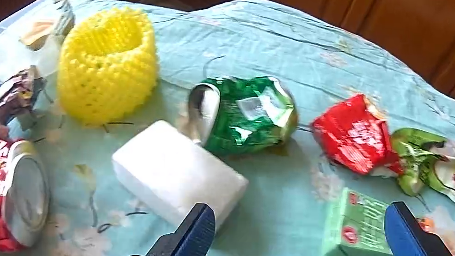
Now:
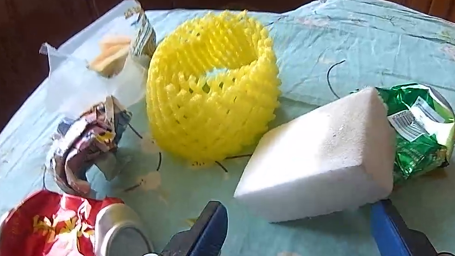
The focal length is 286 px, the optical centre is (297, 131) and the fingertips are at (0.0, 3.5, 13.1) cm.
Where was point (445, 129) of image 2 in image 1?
[282, 113]
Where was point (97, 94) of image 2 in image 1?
[24, 62]
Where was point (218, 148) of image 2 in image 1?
[104, 113]
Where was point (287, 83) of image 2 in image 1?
[170, 69]
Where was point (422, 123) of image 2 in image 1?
[266, 108]
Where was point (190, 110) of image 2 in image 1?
[86, 79]
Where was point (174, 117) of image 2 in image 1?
[74, 84]
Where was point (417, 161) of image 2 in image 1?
[250, 134]
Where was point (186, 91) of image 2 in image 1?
[84, 65]
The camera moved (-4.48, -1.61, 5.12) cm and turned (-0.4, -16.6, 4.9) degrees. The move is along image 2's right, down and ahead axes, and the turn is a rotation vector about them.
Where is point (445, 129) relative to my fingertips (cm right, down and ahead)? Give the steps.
Match in image 1: (282, 113)
Lens distortion: too large to triangulate
Depth ≈ 17.3 cm
Right of the camera ≈ 9.9 cm
Down from the camera ≈ -0.2 cm
From the fingertips = (right, down, depth) - fingertips = (9.9, -0.2, 17.3) - (0.0, 3.5, 13.1) = (9.9, -3.7, 4.2) cm
Between the fingers? no
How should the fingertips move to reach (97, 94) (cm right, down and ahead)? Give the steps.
Match in image 1: (24, 62)
Lens distortion: too large to triangulate
Depth ≈ 15.8 cm
Right of the camera ≈ -13.5 cm
Down from the camera ≈ -2.6 cm
From the fingertips = (right, down, depth) - fingertips = (-13.5, -2.6, 15.8) - (0.0, 3.5, 13.1) = (-13.5, -6.1, 2.7) cm
Between the fingers? no
